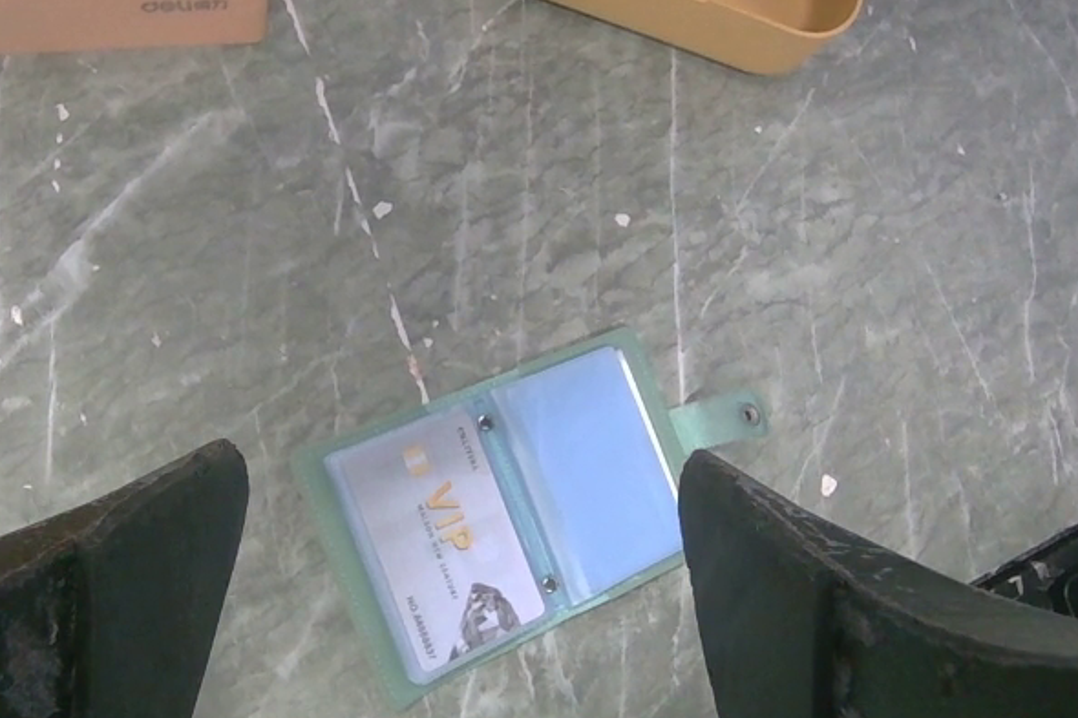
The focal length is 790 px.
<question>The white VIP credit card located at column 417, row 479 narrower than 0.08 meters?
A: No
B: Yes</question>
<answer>B: Yes</answer>
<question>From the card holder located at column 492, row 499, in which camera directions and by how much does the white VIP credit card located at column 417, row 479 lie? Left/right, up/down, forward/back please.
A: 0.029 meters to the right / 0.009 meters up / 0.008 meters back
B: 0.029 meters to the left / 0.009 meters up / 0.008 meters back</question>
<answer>B: 0.029 meters to the left / 0.009 meters up / 0.008 meters back</answer>
